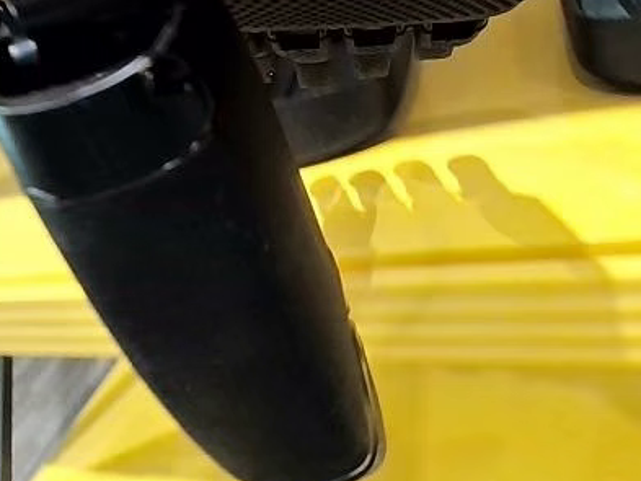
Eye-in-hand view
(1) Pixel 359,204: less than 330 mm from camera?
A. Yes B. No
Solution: A.
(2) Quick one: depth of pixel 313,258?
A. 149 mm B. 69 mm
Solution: B.
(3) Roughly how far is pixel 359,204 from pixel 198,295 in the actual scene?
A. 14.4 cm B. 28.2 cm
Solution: A.
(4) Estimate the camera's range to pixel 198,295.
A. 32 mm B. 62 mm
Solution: B.
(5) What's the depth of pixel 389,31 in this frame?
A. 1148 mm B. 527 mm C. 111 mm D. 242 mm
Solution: C.
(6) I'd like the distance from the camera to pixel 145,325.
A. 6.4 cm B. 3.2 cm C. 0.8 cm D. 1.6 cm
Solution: A.
